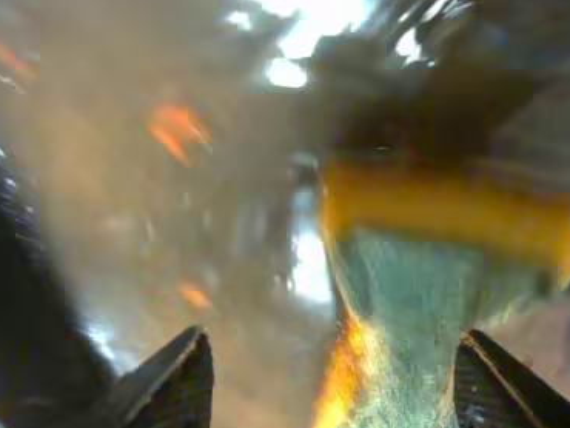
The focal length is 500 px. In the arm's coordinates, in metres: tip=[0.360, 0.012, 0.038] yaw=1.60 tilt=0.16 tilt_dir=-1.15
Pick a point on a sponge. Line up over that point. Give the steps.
Sponge: pixel (442, 230)
Going straight down, the gripper lands at: (343, 292)
Error right in the image ≈ 0.020 m
Error up in the image ≈ 0.015 m
Image right, in the arm's axes = (cos(yaw), sin(yaw)) = (cos(1.60), sin(1.60)) = (-0.029, 1.000)
Image up, in the arm's axes = (-sin(yaw), cos(yaw)) = (-1.000, -0.029)
Move = error right * image right + error up * image up = 0.020 * (-0.029, 1.000) + 0.015 * (-1.000, -0.029) = (-0.016, 0.020) m
Target = tip + move = (0.360, 0.012) + (-0.016, 0.020) = (0.344, 0.032) m
Distance to move = sqrt((-0.016)^2 + 0.020^2) = 0.026 m
Lined up already (within 0.02 m)? 0.026 >= 0.02, so no
